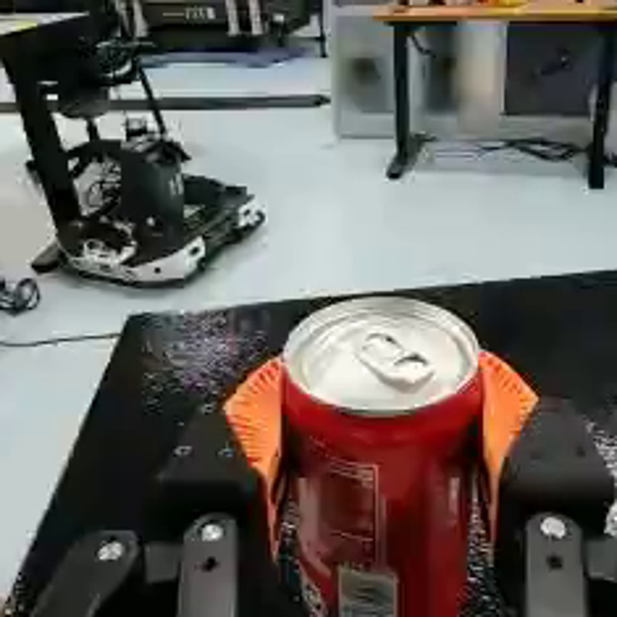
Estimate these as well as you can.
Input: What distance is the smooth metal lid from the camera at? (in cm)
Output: 17.5 cm
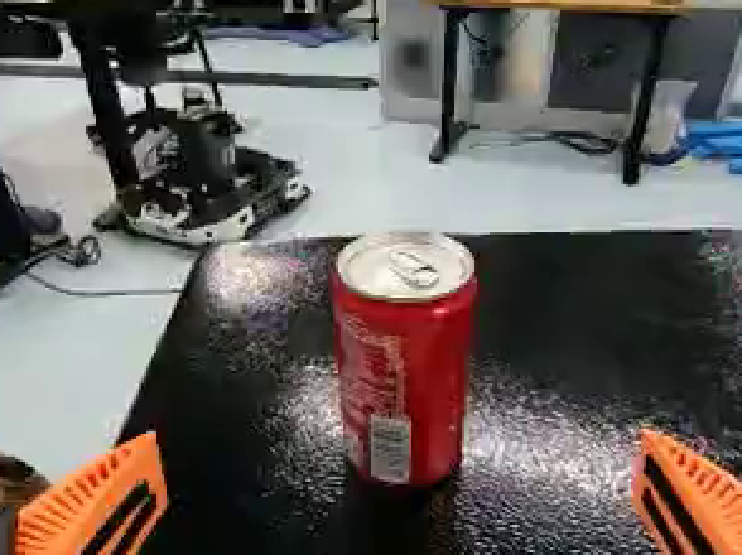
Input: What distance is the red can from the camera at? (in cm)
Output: 22.7 cm
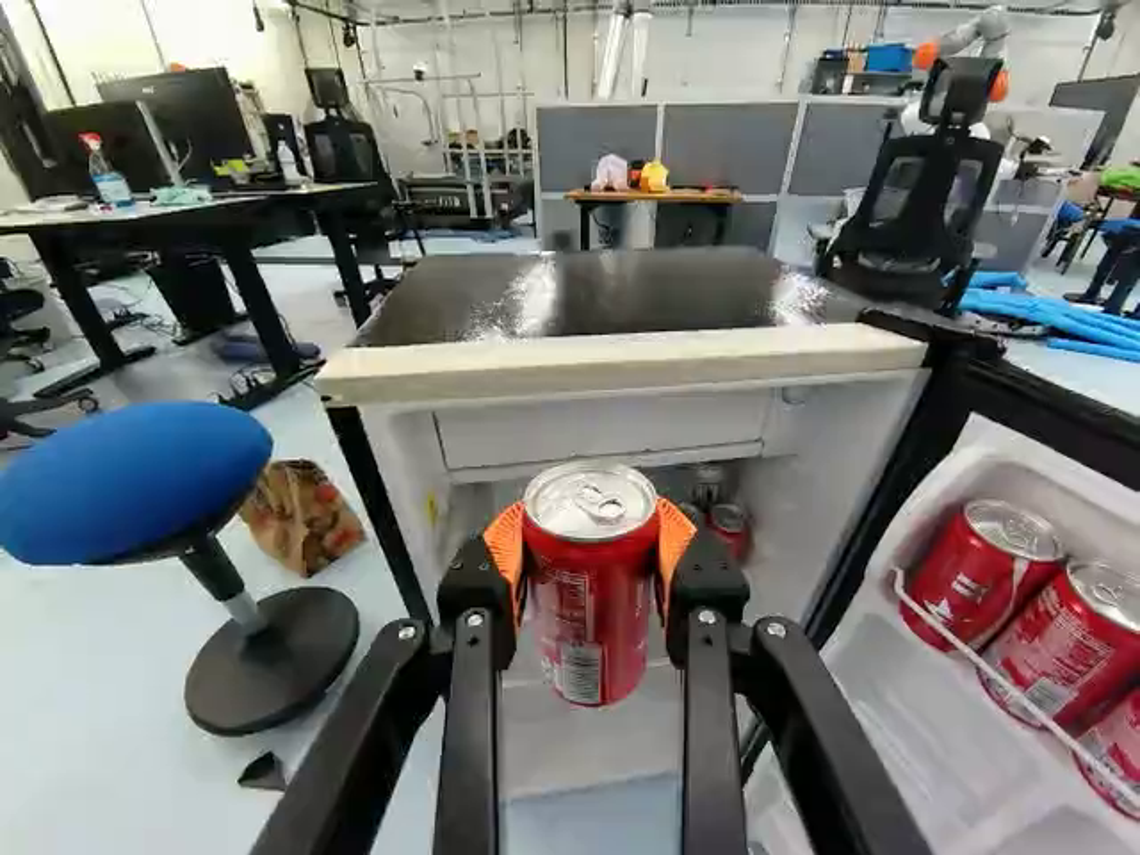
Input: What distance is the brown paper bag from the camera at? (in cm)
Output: 103.8 cm
